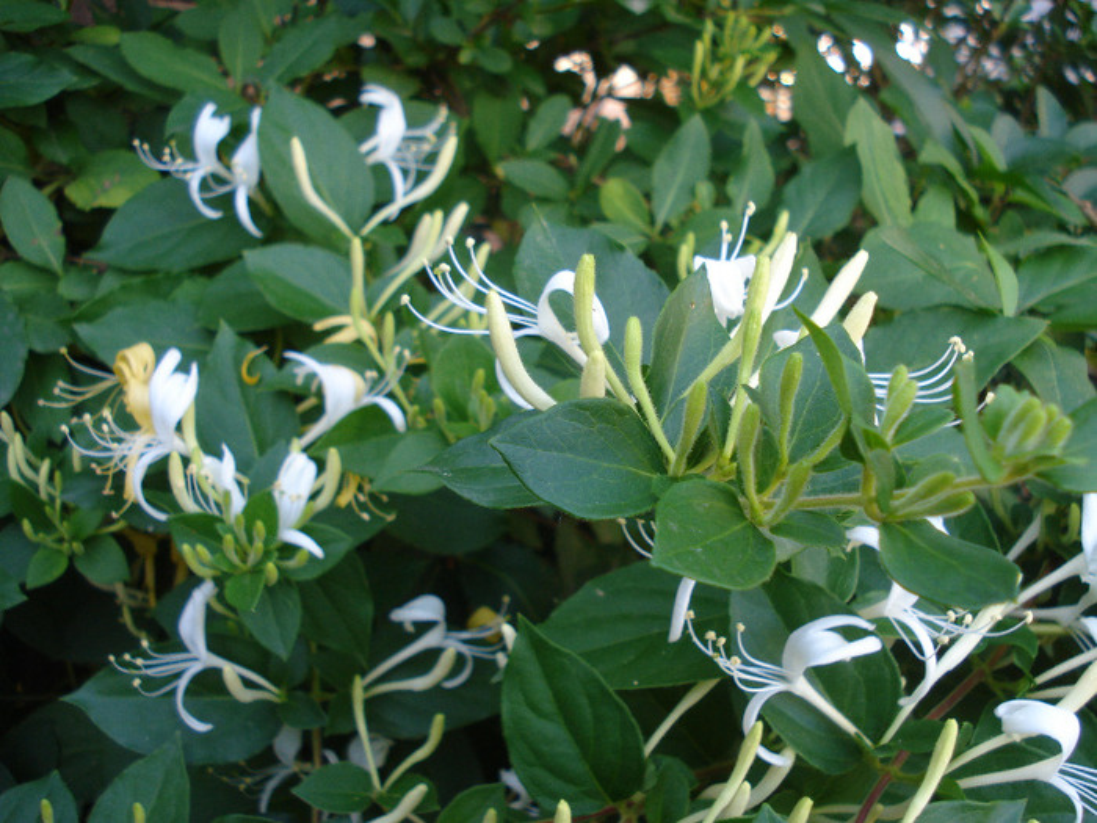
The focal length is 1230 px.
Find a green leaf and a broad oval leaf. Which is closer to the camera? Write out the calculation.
Green leaf: pixel (166, 725), depth ≈ 33.6 cm
Broad oval leaf: pixel (568, 728), depth ≈ 28.1 cm
Depths: 28.1 < 33.6
Closer: broad oval leaf
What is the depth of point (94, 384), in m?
0.39
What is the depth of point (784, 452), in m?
0.23
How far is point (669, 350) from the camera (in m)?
0.25
